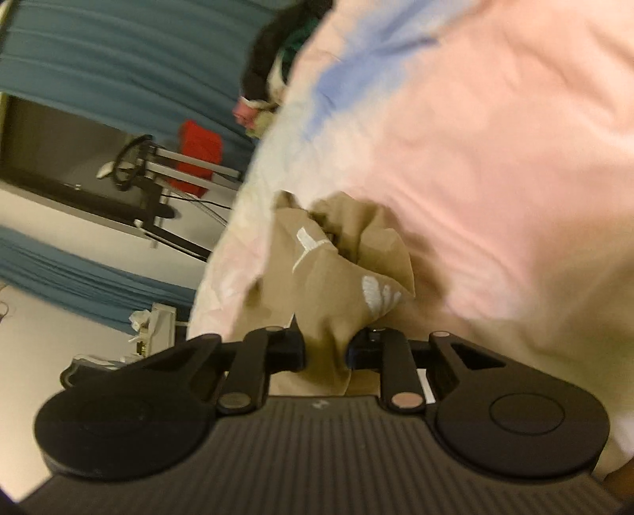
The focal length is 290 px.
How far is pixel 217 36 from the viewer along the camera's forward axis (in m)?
1.141

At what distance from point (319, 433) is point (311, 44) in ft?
2.055

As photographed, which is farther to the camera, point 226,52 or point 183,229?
point 183,229

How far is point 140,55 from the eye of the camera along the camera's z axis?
1.044 m

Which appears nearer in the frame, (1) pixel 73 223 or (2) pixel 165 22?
(2) pixel 165 22

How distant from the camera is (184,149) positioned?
3.600 ft

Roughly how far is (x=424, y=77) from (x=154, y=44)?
1.515 meters

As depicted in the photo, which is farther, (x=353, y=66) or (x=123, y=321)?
(x=123, y=321)

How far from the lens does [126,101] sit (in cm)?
112.7

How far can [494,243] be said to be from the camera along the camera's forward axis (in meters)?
0.146

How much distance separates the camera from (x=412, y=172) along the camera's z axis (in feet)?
0.718

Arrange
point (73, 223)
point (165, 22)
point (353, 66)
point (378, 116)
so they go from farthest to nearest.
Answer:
1. point (73, 223)
2. point (165, 22)
3. point (353, 66)
4. point (378, 116)

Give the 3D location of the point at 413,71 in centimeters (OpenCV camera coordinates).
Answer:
(9.1, -17.4, 24.5)

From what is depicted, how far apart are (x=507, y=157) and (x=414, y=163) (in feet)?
0.275

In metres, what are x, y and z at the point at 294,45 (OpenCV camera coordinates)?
(-0.104, -0.770, 0.933)

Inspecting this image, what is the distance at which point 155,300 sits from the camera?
5.538ft

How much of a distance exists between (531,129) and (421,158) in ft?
0.310

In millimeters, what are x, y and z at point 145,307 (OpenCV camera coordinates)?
(-1172, 406, 1680)

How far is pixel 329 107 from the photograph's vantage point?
14.99 inches

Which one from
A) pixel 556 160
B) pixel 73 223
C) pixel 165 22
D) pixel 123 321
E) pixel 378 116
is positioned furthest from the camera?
pixel 123 321

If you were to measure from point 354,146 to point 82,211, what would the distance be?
195.4 cm

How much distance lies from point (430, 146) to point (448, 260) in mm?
93

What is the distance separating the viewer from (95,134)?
1309 mm
